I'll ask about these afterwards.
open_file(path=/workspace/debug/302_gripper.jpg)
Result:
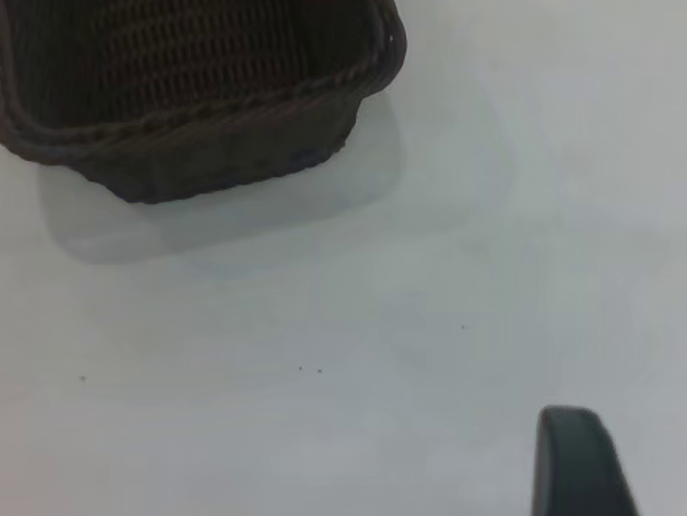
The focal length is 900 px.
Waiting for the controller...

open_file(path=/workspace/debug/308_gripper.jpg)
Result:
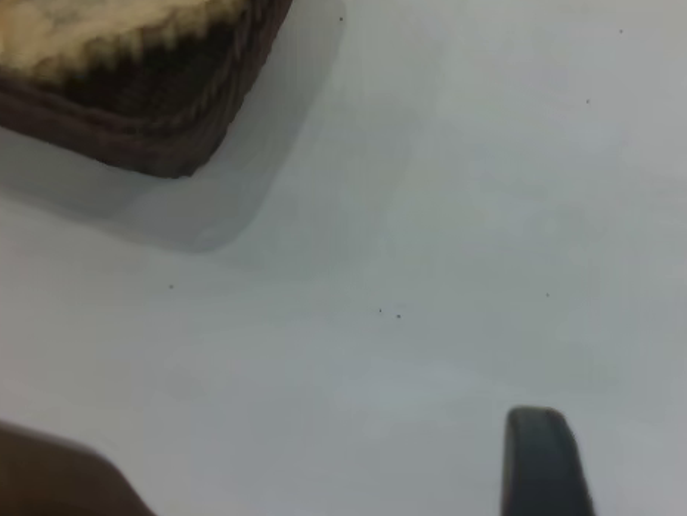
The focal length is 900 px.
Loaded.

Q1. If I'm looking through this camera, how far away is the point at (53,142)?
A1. 43.4 cm

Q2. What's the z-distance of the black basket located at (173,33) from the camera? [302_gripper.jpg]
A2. 55.0 cm

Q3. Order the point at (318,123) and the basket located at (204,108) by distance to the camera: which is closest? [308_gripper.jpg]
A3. the basket located at (204,108)

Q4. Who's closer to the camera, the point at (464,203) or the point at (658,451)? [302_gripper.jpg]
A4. the point at (658,451)

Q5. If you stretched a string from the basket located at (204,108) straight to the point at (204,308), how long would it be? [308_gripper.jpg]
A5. 11.2 cm

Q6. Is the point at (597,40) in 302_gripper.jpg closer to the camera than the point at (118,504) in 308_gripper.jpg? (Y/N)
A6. N

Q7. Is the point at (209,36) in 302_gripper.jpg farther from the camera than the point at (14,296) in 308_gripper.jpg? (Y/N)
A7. Y

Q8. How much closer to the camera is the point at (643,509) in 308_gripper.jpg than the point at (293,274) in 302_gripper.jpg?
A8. 7.1 cm

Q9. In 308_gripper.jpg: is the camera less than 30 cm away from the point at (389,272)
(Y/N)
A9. N

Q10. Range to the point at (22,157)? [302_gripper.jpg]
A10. 40.4 cm

